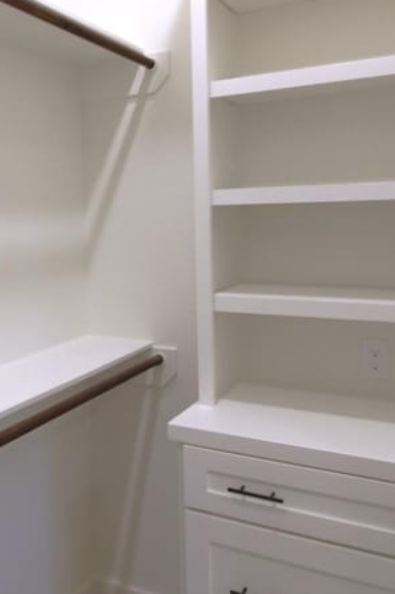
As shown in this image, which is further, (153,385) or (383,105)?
(153,385)

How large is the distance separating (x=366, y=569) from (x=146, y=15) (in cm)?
169

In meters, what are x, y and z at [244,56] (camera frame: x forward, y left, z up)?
(1.73, -0.14, 0.74)

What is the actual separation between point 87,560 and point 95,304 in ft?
2.99

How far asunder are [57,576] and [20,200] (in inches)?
48.9

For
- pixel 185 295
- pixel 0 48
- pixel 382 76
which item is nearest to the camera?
pixel 382 76

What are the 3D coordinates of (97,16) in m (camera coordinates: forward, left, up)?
(1.95, 0.36, 1.01)

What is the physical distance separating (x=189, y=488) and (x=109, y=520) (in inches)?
31.8

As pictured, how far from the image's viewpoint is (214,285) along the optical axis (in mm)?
1601

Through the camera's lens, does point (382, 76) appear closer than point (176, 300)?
Yes

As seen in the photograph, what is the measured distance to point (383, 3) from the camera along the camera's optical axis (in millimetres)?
1558

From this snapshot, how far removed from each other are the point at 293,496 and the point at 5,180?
1.14 metres

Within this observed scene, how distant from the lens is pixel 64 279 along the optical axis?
6.44ft

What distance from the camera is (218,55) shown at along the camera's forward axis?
5.21ft

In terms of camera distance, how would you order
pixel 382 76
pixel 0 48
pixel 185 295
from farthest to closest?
1. pixel 185 295
2. pixel 0 48
3. pixel 382 76

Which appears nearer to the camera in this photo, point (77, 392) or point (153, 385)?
point (77, 392)

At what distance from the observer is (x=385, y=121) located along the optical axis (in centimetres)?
160

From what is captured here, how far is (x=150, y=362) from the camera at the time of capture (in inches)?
74.6

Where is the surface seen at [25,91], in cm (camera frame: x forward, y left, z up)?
(172, 54, 65)

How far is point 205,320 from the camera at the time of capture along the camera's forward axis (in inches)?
63.2

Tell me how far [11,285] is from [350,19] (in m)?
1.25

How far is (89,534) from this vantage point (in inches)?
86.0

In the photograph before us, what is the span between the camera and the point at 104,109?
6.44 ft
